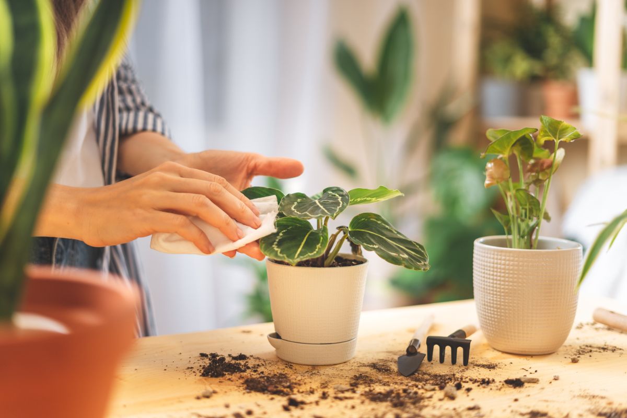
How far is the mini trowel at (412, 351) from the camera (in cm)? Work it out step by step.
Opposite edges: (433, 315), (397, 369)
Physical size ≈ 8.3 cm
Apparent size = sqrt((433 - 397)^2 + (369 - 315)^2) = 65 px
Focal length ≈ 600 px
Distance = focal length * physical size / apparent size = 600 * 8.3 / 65 = 76.6 cm
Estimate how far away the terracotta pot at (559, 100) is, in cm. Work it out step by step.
Opposite edges: (559, 80), (559, 119)
Physical size ≈ 17.3 cm
Apparent size = 119 - 80 = 39 px
Distance = focal length * physical size / apparent size = 600 * 17.3 / 39 = 266.2 cm
